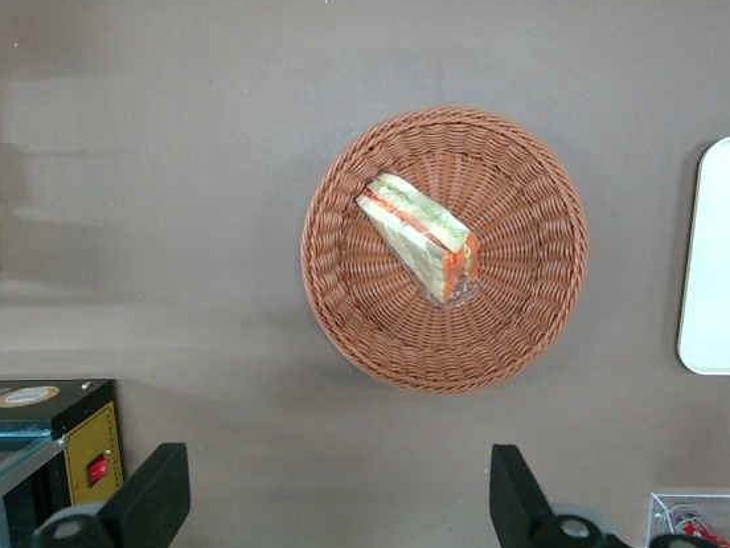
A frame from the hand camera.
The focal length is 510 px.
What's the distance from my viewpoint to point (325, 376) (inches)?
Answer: 23.8 in
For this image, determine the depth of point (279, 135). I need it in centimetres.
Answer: 57.1 cm
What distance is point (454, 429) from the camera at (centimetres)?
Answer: 60.6 cm
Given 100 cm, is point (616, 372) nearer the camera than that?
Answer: yes
